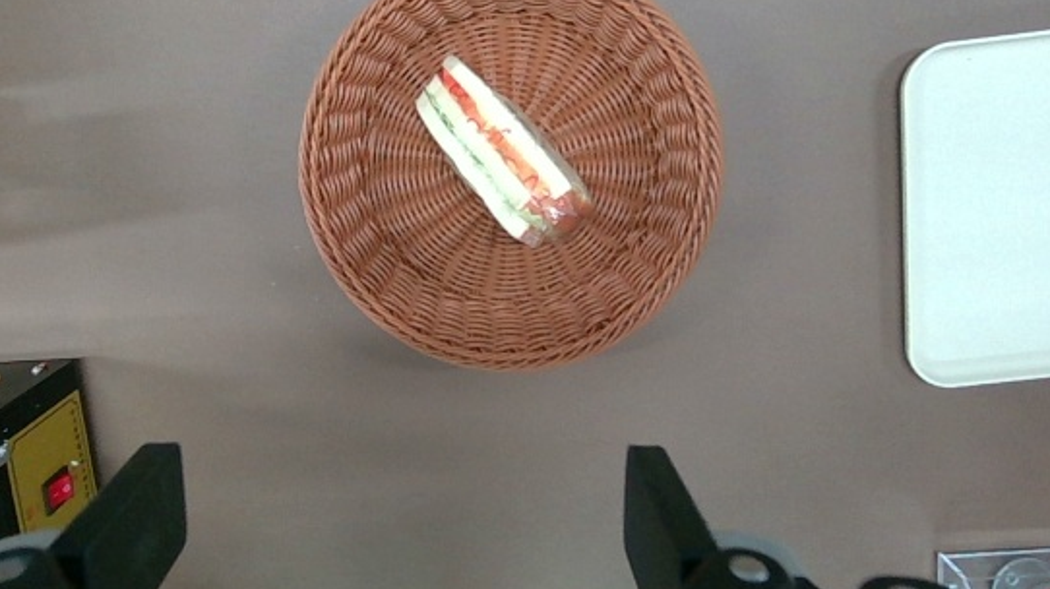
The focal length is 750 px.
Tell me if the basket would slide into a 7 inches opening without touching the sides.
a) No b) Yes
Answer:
a
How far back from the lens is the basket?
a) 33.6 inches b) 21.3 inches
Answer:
b
